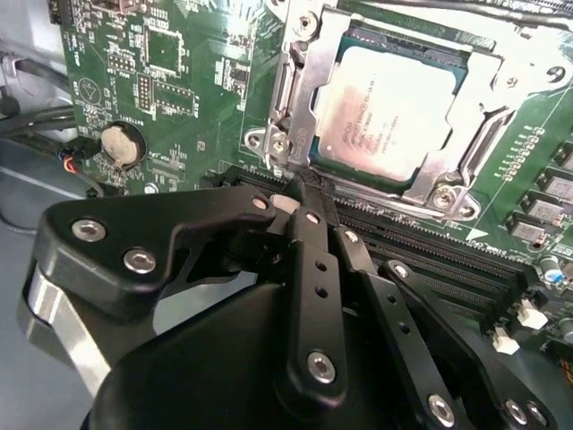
Seen from the camera, the coin battery at pixel (122,143) lies at a depth of 17.1 centimeters.
The direct distance between the spot at (17,296) and the coin battery at pixel (122,143) works out to 8.0 centimeters.
Along the optical axis, the cpu cover at pixel (431,184) is offset behind the spot at (399,298) by 4.1 centimeters.
The spot at (541,157) lies at roughly 12.6 centimeters from the camera.
